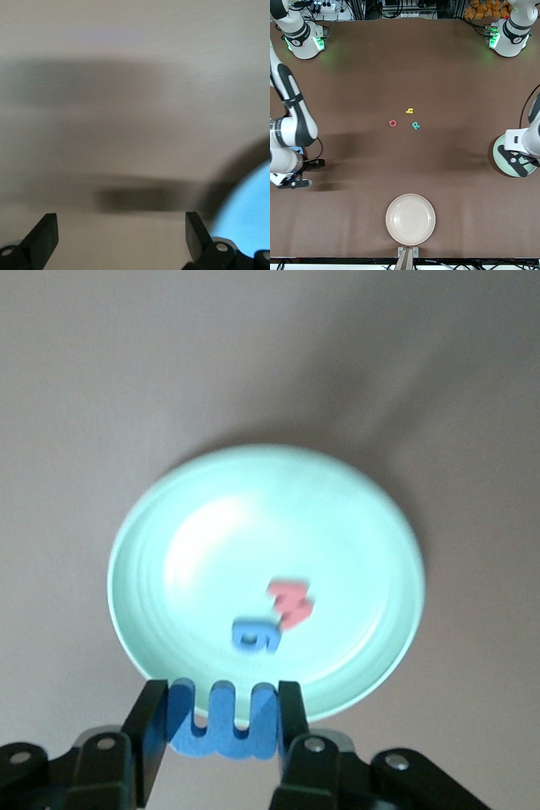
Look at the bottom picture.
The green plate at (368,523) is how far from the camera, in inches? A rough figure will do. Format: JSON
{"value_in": 11}

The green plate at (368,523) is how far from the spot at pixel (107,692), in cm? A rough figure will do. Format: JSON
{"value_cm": 24}

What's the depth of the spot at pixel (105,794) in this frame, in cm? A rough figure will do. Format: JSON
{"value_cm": 9}

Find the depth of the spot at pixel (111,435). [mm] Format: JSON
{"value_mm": 281}

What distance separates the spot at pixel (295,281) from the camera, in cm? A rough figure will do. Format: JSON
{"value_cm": 25}

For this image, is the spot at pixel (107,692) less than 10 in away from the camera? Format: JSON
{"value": false}

